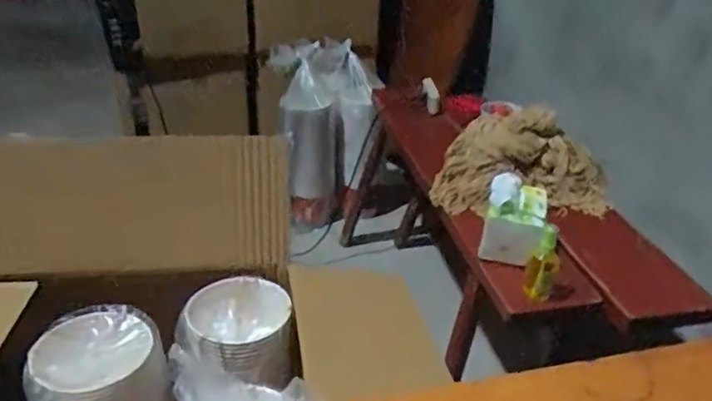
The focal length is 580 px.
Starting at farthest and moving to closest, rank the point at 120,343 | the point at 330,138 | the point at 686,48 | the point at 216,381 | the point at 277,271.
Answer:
the point at 330,138 > the point at 686,48 > the point at 277,271 > the point at 120,343 > the point at 216,381

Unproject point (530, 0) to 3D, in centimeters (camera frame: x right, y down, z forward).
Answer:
(45.6, -52.3, 151.7)

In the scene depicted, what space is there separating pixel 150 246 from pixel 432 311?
45.76 inches

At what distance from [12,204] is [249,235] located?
39.5 centimetres

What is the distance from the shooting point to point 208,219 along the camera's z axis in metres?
1.03

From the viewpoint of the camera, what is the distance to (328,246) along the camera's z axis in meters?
1.84

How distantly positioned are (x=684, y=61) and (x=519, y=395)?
1045 millimetres

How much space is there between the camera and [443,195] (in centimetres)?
113.5

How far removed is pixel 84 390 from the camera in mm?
776

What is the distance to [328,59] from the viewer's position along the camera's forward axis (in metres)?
1.88

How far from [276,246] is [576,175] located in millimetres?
601

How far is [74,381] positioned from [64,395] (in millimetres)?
27

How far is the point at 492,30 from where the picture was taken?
1.81 meters

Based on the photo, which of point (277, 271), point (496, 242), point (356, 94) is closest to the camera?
point (496, 242)

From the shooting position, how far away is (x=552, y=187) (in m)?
1.15

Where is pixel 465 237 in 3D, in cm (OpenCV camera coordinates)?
(22.1, 7.5, 117.2)

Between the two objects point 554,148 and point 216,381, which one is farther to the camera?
point 554,148

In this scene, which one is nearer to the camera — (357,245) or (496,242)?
(496,242)

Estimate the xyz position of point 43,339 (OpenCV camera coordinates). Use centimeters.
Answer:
(-45.2, 20.0, 83.9)

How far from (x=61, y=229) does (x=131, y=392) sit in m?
0.38

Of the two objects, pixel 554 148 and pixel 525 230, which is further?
pixel 554 148

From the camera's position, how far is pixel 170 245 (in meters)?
1.05

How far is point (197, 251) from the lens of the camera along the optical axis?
1070mm
